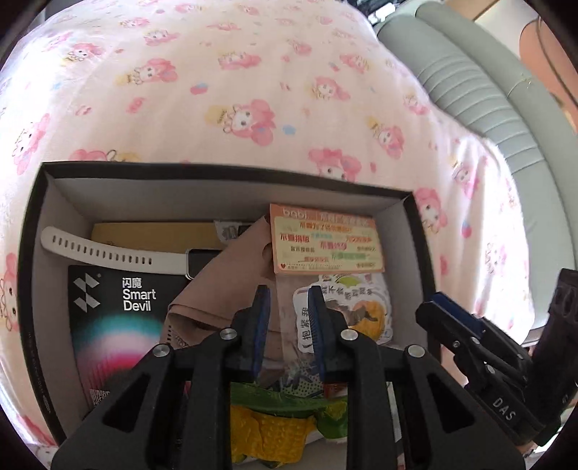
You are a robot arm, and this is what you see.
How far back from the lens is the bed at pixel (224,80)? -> about 26.6cm
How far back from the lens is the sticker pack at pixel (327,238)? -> about 17.8cm
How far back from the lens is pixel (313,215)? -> about 17.9cm
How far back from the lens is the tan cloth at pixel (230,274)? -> about 14.0cm
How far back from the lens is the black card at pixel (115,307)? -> about 11.5cm
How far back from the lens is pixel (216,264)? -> about 14.1cm
